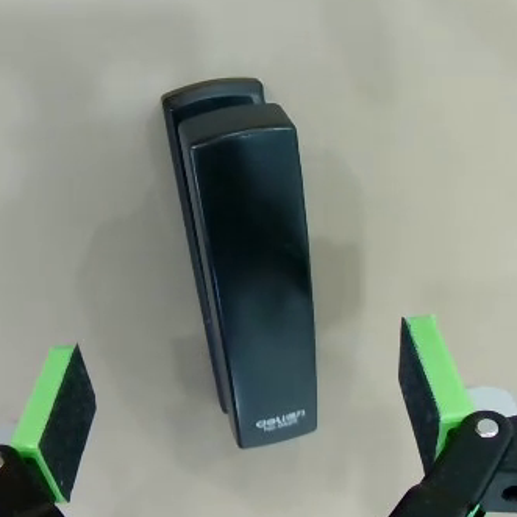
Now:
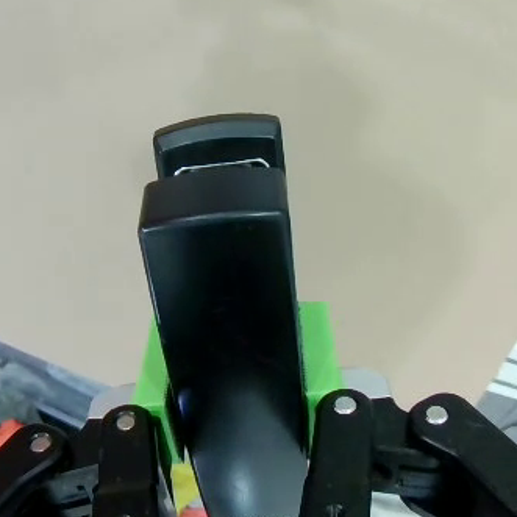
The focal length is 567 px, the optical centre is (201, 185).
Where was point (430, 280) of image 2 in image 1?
hidden
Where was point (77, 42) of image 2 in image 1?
out of view
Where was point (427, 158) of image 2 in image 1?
out of view
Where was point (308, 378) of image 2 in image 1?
on the gripper
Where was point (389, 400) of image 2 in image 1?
on the gripper
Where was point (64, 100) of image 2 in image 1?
out of view
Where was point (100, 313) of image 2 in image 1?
out of view
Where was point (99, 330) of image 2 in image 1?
out of view
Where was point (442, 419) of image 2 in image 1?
on the gripper
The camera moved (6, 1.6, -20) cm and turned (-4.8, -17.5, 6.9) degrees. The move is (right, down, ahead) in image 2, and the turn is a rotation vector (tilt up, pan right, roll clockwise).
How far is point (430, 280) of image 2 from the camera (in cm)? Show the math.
Match in image 1: hidden, so can't triangulate
Estimated depth ≈ 38.7 cm
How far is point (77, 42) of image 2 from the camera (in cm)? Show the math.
Match in image 1: out of view, so can't triangulate
Estimated depth ≈ 37.3 cm
